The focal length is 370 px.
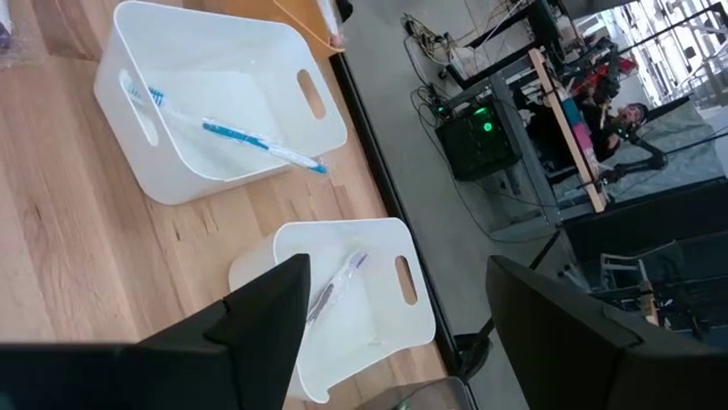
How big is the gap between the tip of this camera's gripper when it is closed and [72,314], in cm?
24.7

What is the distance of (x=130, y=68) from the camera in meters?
0.248

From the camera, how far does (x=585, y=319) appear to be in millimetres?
67

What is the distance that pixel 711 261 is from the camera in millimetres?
3324

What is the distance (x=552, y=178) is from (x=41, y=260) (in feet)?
11.711

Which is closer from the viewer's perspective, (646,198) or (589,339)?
(589,339)

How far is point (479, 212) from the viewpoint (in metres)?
3.189

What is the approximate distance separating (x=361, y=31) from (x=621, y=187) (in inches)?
113.49

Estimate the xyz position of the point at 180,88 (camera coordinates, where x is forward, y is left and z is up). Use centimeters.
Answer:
(35.2, 17.6, 11.4)

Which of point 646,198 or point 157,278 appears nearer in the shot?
point 157,278

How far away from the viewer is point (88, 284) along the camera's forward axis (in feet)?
0.828

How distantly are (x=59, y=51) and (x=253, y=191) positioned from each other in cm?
18.9

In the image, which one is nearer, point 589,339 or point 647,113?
point 589,339

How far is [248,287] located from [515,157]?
299.6cm

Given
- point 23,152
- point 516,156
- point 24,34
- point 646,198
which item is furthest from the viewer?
point 646,198

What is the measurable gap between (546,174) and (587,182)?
49.9cm

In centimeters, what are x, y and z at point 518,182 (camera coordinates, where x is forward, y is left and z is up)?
(346.3, -144.8, 22.9)

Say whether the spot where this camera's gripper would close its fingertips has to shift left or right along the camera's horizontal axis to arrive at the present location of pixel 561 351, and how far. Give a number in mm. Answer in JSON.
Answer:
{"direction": "right", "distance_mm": 28}

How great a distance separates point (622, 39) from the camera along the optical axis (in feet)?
10.892

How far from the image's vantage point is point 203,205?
33.6 centimetres

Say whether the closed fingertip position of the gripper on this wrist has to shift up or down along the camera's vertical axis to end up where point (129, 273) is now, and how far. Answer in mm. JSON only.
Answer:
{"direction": "down", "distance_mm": 31}

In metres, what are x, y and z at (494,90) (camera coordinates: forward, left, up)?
(2.977, -1.053, 0.942)

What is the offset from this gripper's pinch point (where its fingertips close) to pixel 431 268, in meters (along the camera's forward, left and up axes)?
(2.212, -0.414, -0.363)

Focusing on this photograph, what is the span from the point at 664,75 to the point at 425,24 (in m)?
2.187

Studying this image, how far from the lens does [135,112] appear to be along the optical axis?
26.3cm

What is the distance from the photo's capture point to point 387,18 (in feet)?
10.207

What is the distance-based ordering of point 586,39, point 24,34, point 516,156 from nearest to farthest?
point 24,34 → point 516,156 → point 586,39
